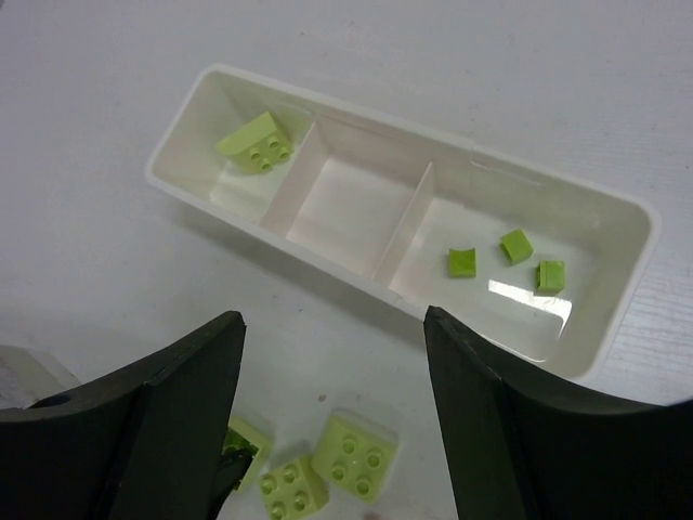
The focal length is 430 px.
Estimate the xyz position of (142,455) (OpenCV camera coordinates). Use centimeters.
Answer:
(-3.8, 3.5, 7.7)

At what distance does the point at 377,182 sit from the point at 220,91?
0.437 ft

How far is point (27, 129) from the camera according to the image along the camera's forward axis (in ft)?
1.430

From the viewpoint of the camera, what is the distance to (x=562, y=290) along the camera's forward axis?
25.4 cm

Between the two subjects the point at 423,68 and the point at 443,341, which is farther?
the point at 423,68

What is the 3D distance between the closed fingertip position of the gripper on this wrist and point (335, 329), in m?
0.144

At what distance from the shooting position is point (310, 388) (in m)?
0.286

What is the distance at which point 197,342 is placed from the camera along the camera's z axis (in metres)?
0.111

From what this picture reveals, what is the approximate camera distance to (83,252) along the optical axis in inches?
14.67

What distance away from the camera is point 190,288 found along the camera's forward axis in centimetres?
33.2

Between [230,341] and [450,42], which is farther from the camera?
[450,42]

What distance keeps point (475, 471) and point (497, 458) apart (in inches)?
0.68

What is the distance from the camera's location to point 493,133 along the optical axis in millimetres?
293

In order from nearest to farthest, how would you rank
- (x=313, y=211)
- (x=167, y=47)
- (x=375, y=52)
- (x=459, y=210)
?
1. (x=459, y=210)
2. (x=313, y=211)
3. (x=375, y=52)
4. (x=167, y=47)

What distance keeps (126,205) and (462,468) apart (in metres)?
0.364

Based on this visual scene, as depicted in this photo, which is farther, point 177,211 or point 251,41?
point 251,41

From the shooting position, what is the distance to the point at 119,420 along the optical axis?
70 millimetres

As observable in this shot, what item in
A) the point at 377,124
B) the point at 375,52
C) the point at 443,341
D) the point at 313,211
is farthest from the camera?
the point at 375,52

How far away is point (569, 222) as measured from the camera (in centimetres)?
24.7

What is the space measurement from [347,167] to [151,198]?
0.580ft

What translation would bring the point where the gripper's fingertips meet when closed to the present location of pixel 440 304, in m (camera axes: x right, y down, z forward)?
(0.063, 0.007, 0.123)

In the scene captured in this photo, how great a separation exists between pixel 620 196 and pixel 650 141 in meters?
0.093

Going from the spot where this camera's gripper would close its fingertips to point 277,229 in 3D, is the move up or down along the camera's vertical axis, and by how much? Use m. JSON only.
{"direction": "up", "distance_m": 0.043}

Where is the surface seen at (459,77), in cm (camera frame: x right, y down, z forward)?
(8.1, -13.5, 31.1)

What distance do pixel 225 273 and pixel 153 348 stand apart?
81 mm

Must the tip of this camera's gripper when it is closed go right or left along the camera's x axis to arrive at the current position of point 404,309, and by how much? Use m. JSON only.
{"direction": "right", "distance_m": 0.034}

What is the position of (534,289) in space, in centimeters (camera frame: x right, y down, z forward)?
(11.3, 1.6, 25.9)
